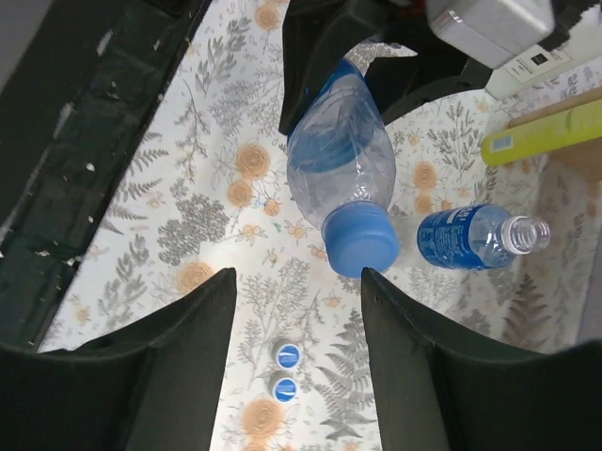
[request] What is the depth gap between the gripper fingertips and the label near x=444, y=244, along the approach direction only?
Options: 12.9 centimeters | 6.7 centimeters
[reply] 12.9 centimeters
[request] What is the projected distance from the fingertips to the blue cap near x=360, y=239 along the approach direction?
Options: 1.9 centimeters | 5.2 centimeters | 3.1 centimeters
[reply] 1.9 centimeters
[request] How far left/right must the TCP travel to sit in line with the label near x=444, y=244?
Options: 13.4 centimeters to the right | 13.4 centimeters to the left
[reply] 13.4 centimeters to the right
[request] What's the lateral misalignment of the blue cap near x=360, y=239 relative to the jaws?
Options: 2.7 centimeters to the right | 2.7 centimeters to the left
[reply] 2.7 centimeters to the right
